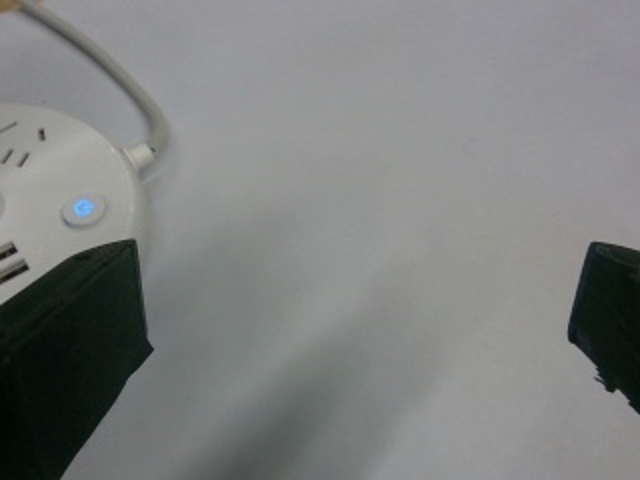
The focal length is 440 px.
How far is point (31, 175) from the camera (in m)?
0.167
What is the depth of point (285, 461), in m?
0.157
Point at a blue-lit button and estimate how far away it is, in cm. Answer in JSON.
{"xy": [85, 209], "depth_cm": 16.3}
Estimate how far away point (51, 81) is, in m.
0.233
